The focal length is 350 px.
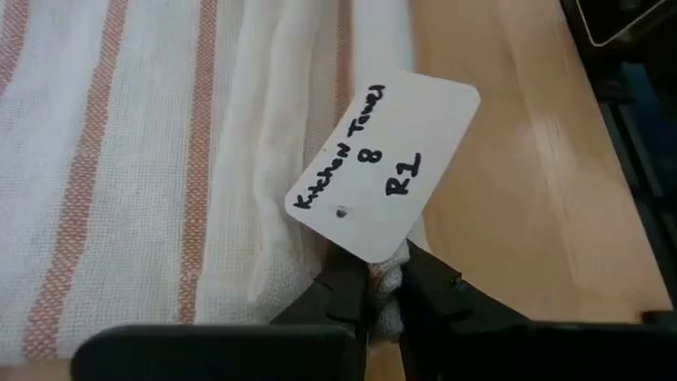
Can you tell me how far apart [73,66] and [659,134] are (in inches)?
9.84

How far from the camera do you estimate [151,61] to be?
0.123m

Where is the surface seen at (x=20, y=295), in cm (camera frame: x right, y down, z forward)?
(-8.5, 2.8, 9.2)

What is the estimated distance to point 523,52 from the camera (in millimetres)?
166

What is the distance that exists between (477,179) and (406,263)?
67mm

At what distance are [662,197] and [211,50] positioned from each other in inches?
7.86

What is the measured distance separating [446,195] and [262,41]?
90 mm

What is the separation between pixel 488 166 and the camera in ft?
0.450

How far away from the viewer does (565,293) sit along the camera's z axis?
125 mm

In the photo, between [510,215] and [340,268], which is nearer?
[340,268]

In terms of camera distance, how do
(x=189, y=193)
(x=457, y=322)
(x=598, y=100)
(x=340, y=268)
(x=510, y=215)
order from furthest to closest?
(x=598, y=100) > (x=510, y=215) > (x=189, y=193) > (x=340, y=268) > (x=457, y=322)

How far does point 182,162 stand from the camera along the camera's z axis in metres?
0.113

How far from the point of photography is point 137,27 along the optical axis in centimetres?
12.7

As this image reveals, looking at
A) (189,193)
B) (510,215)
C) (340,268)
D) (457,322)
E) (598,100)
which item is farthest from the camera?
(598,100)

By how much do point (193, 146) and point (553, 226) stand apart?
0.450ft

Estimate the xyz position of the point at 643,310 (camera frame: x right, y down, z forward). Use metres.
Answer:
(0.116, 0.046, 0.128)

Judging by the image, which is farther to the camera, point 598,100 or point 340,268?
point 598,100

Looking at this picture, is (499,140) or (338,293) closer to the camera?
(338,293)

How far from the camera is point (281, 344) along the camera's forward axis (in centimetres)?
3.5

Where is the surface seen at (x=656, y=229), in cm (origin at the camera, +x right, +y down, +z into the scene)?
(13.5, 1.7, 14.4)

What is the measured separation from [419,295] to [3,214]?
117 mm

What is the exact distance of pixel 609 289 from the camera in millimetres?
130

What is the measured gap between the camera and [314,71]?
0.133 m
